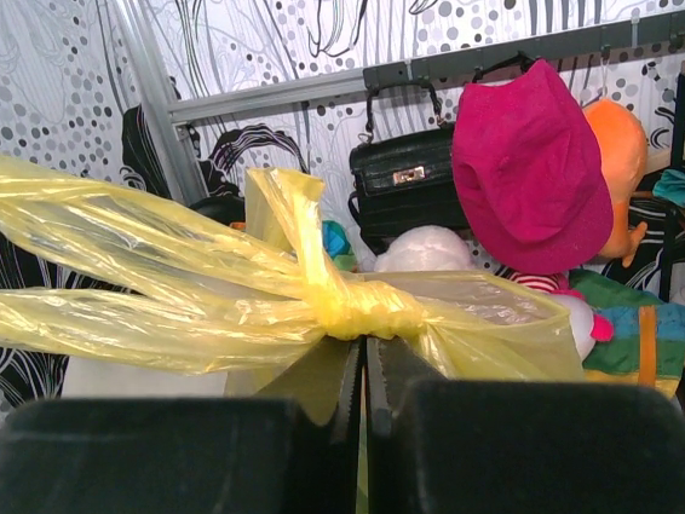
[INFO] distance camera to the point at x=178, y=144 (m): 0.824
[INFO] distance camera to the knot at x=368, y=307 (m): 0.117
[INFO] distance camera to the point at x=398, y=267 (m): 0.636
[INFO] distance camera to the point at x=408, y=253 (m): 0.627
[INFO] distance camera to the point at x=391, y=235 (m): 0.701
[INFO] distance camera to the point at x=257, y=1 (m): 0.678
